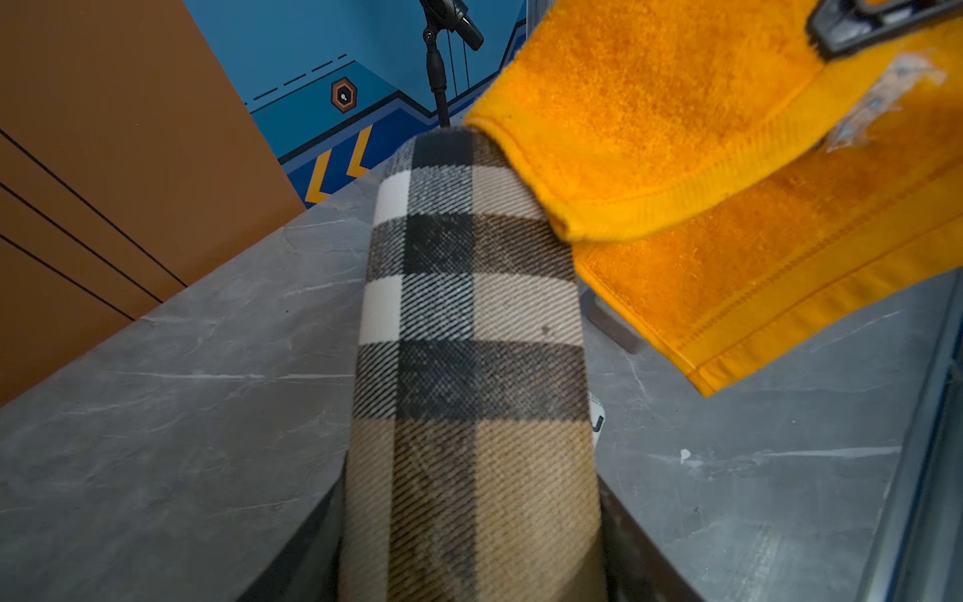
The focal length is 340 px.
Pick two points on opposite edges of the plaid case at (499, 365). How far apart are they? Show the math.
True span ≈ 5.4 cm
Edge pixels: (357, 365), (584, 365)
Span in pixels = 584 − 357 = 227 px
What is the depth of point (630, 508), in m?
0.28
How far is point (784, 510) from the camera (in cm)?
27.3
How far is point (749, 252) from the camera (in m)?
0.15
